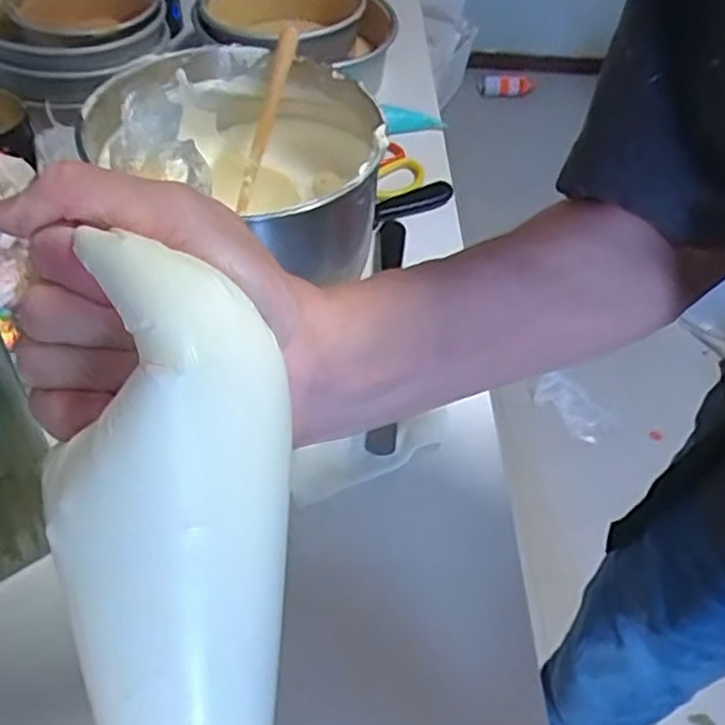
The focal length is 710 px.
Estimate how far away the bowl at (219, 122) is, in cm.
58.4
